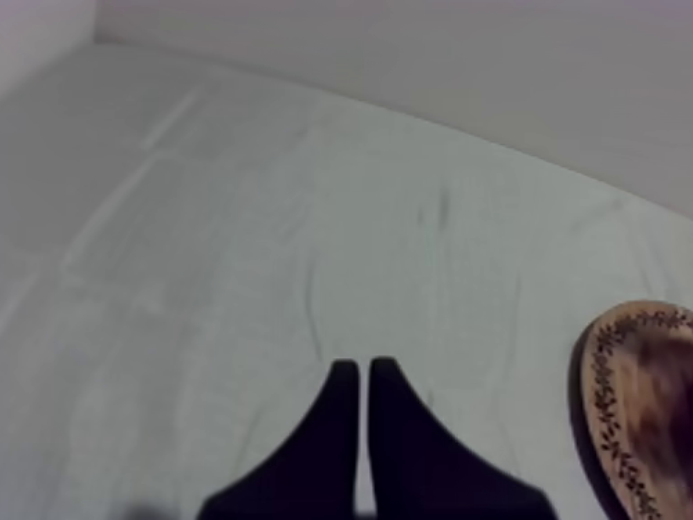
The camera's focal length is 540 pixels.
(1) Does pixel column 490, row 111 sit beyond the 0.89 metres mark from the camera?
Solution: Nope.
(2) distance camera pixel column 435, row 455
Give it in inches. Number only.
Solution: 3.1
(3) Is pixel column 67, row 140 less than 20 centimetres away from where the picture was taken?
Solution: Nope.
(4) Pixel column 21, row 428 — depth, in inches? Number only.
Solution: 10.2
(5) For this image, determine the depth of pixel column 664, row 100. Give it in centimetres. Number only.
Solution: 58.4
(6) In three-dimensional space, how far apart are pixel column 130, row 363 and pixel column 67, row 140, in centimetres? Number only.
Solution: 27.4
